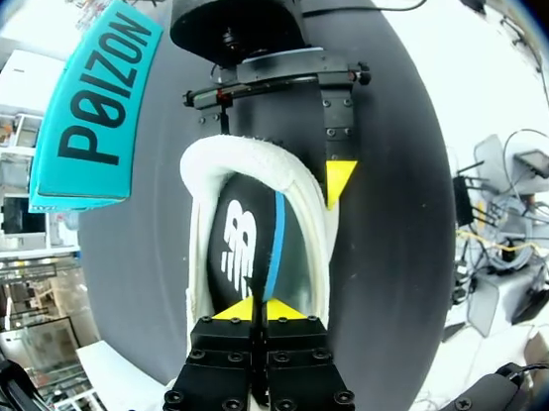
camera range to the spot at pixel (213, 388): 5 cm
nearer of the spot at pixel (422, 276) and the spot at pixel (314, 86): the spot at pixel (422, 276)
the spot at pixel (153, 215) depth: 24 cm
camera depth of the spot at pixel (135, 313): 26 cm
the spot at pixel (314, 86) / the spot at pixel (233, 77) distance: 9 cm
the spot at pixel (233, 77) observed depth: 14 cm
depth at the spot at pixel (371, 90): 16 cm
